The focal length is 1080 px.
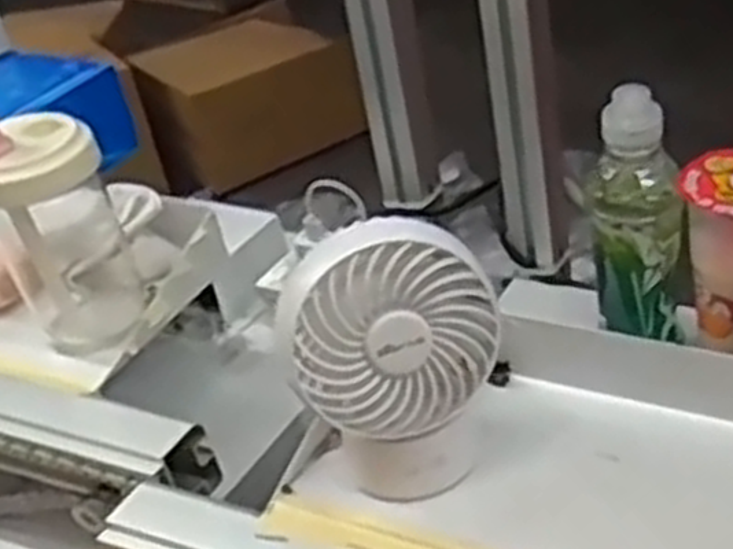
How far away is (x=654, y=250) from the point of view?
73.6 centimetres

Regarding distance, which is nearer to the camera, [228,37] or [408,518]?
[408,518]

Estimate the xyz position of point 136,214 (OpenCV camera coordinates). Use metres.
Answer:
(-0.158, -0.040, 0.817)

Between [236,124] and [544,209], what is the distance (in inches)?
53.02

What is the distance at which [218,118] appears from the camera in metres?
2.152

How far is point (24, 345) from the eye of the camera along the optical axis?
31.17 inches

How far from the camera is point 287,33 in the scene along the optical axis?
7.386 ft

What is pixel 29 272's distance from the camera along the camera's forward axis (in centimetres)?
75.2

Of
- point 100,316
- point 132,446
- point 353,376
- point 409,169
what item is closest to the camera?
point 353,376

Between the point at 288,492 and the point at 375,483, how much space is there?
0.050 meters

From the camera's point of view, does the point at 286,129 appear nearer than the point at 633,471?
No

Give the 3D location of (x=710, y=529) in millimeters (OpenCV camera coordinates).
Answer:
(182, 136, 549)

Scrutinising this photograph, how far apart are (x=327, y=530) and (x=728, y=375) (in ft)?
0.785

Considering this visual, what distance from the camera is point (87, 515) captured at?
2.374 ft

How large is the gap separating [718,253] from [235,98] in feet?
5.075

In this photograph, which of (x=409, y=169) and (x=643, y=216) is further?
(x=409, y=169)

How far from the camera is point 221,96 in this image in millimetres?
2147

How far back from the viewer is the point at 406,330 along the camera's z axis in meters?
0.552

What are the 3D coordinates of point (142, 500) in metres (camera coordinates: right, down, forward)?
(-0.126, 0.130, 0.643)

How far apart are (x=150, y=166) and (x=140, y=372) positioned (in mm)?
1385

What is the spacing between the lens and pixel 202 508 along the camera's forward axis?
62.4 centimetres

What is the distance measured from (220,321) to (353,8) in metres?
0.283

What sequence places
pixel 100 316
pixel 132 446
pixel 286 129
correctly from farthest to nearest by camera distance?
pixel 286 129, pixel 100 316, pixel 132 446
